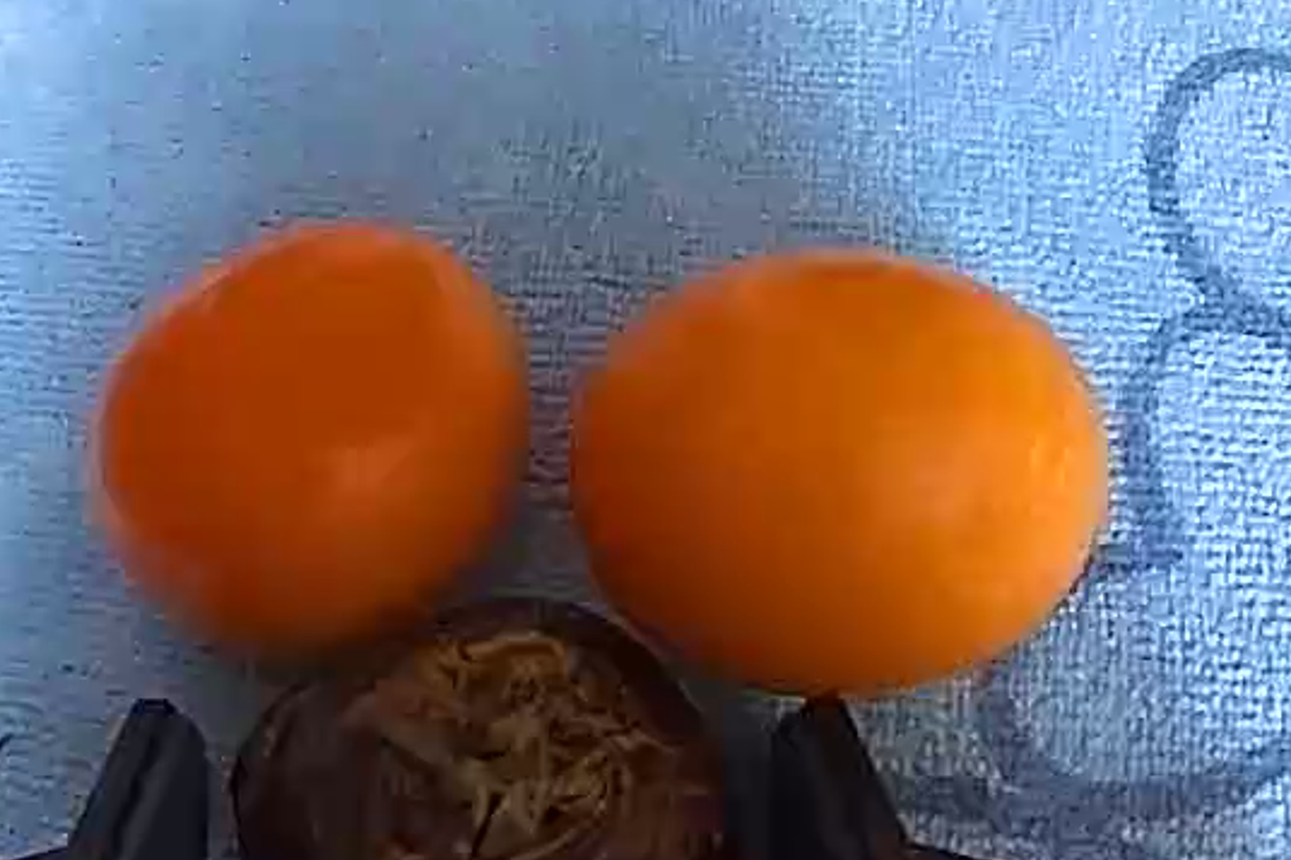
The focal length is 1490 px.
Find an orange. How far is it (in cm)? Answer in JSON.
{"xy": [311, 437], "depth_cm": 11.9}
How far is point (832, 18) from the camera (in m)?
0.17
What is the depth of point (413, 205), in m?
0.17
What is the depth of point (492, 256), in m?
0.16
